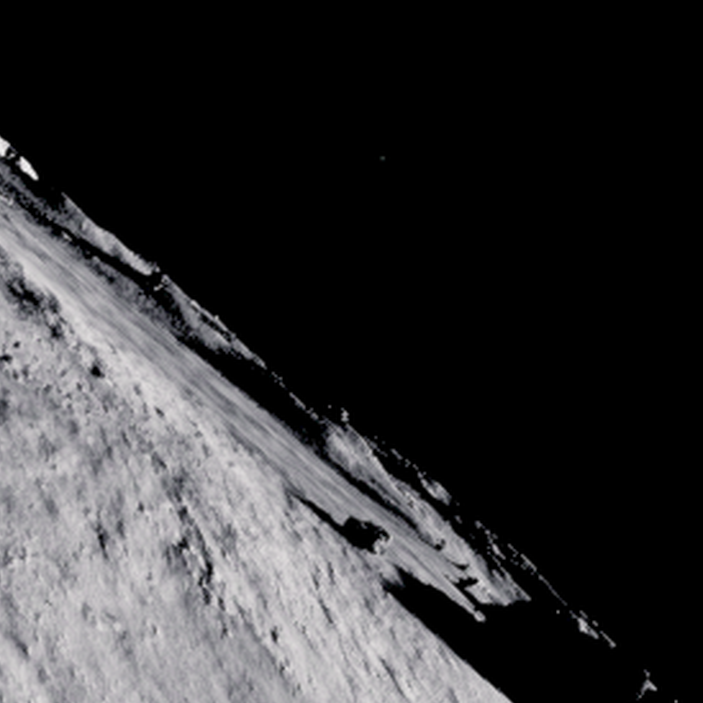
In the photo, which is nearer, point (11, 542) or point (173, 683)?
point (11, 542)

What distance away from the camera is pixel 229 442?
34901 mm

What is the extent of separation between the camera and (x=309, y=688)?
52.8ft

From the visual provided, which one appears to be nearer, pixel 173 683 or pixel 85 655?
pixel 85 655

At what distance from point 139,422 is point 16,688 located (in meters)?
14.6

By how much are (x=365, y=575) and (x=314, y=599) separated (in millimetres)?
11284

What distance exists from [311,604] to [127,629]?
1085 centimetres

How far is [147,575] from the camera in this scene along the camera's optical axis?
1358cm

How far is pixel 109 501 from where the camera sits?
14699 mm

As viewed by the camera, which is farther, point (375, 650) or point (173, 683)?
point (375, 650)

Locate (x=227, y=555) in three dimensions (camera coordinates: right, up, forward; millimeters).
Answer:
(-2950, -4842, 18580)

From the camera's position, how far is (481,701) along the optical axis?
109ft

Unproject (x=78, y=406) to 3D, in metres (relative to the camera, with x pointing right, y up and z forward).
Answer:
(-6.03, -1.29, 17.73)

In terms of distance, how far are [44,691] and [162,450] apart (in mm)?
13462

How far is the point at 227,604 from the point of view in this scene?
52.1 ft

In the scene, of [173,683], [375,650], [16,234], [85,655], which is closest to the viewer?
[85,655]

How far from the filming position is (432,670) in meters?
28.6

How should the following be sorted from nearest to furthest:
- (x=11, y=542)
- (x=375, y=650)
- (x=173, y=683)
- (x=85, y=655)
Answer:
(x=85, y=655) < (x=11, y=542) < (x=173, y=683) < (x=375, y=650)

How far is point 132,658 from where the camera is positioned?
1086 centimetres

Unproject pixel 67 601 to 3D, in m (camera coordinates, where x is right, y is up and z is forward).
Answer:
(-3.90, -3.42, 10.51)

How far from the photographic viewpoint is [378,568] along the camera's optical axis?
38.8 m

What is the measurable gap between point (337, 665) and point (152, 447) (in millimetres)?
7291

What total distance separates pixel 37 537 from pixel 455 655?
2948cm
